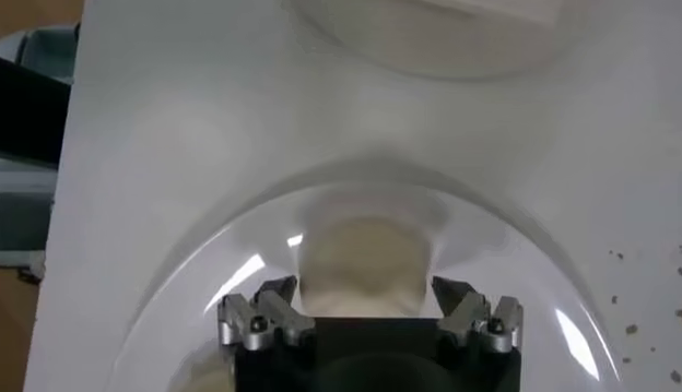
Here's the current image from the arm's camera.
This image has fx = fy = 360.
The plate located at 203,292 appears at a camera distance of 234 millimetres.
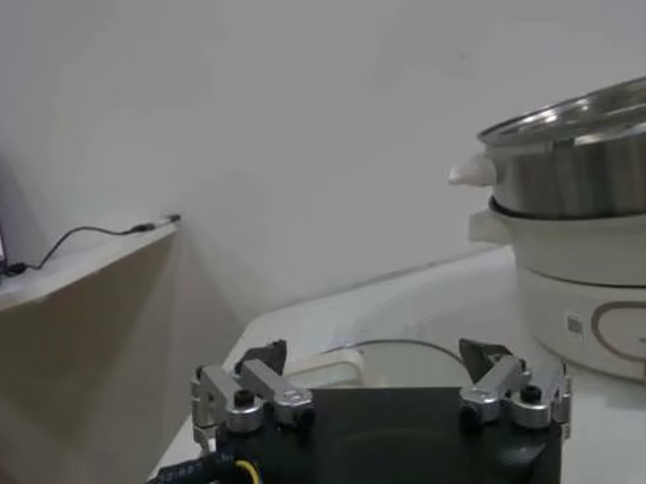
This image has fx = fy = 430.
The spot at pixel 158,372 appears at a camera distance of 898 millimetres.
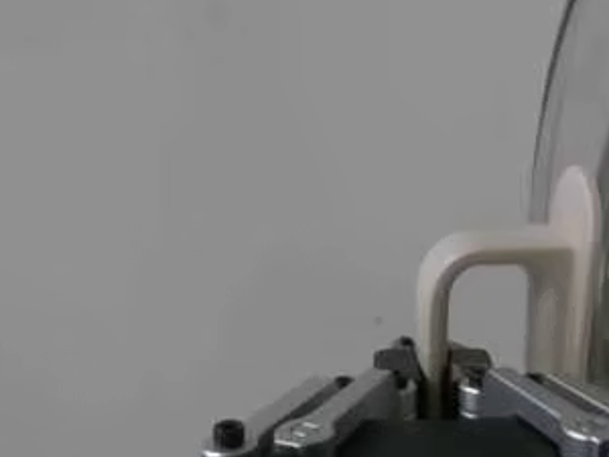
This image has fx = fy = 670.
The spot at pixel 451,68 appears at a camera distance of 481 millimetres.
